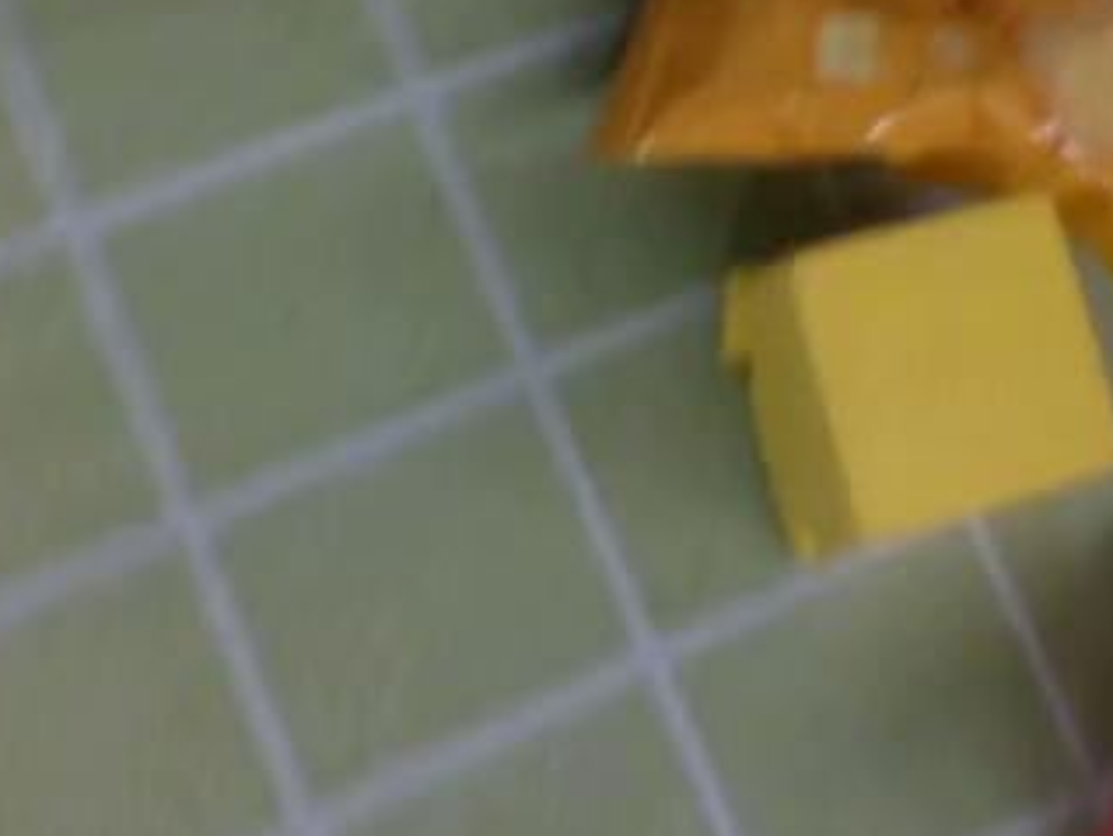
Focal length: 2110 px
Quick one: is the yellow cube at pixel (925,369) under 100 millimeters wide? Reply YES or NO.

YES

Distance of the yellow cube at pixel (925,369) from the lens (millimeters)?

250 millimeters

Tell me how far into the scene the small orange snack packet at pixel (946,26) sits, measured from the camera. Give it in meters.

0.271 meters

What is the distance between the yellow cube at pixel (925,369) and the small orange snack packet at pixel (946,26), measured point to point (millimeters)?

48 millimeters

